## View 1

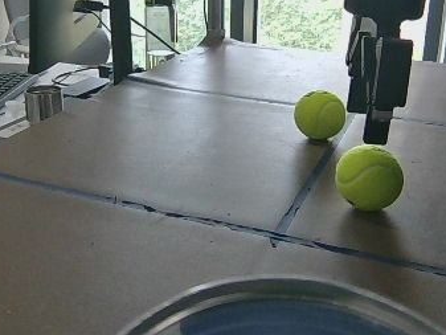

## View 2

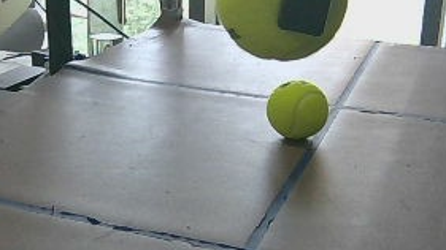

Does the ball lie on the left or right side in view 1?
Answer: Right.
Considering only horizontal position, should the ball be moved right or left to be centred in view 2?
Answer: Left.
